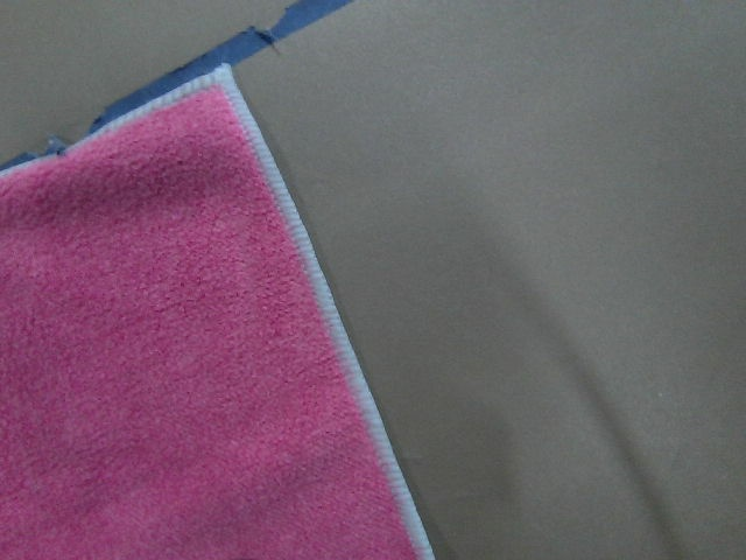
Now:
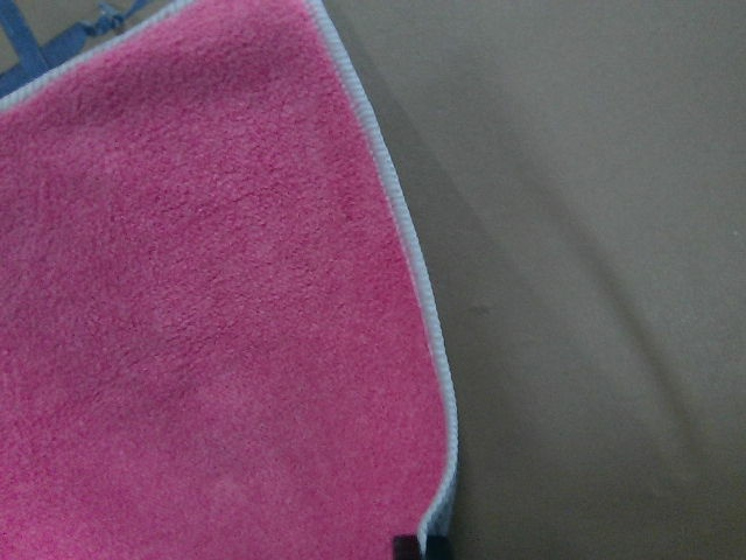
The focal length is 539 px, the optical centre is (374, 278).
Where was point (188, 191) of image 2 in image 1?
[113, 299]
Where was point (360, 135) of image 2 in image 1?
[295, 256]
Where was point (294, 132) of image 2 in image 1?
[224, 247]
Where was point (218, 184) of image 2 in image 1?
[144, 294]
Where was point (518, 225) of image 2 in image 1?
[440, 348]
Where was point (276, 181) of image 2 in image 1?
[203, 293]
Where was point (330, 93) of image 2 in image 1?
[264, 214]
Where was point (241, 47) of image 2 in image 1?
[177, 164]
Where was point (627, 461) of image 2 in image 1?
out of view
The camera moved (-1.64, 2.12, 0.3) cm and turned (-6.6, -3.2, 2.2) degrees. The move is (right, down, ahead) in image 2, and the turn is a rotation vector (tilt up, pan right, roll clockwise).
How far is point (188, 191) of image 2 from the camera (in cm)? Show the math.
Match in image 1: (113, 299)
Lens distortion: small
With the camera's turn undone = (113, 299) rotated by (6.6, 3.2, -2.2) degrees = (149, 246)
Shift in y = 246 - 191 = 55 px
Pixels from centre = 246 - 278 = -32 px
Depth = (focal length * move down - pixels from centre * move ahead) / shift = (539 * 2.12 - (-32) * 0.3) / 55 = (1142.68 - (-9.6)) / 55 = 1152.28 / 55 = 21.0 cm
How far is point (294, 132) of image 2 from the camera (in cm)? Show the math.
Match in image 1: (224, 247)
Lens distortion: small
With the camera's turn undone = (224, 247) rotated by (6.6, 3.2, -2.2) degrees = (252, 190)
Shift in y = 190 - 132 = 58 px
Pixels from centre = 190 - 278 = -88 px
Depth = (focal length * move down - pixels from centre * move ahead) / shift = (539 * 2.12 - (-88) * 0.3) / 58 = (1142.68 - (-26.4)) / 58 = 1169.08 / 58 = 20.2 cm
